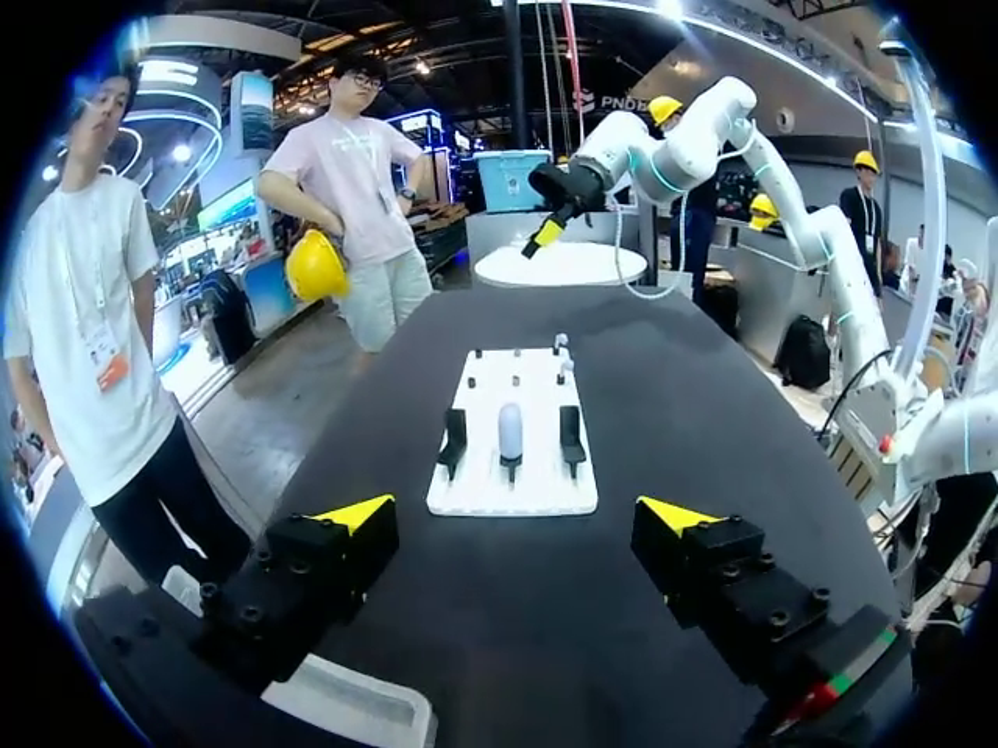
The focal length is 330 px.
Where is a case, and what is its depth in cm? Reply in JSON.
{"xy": [510, 429], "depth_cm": 29.3}
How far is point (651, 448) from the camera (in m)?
0.324
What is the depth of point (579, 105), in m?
3.500
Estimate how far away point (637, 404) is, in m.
0.391
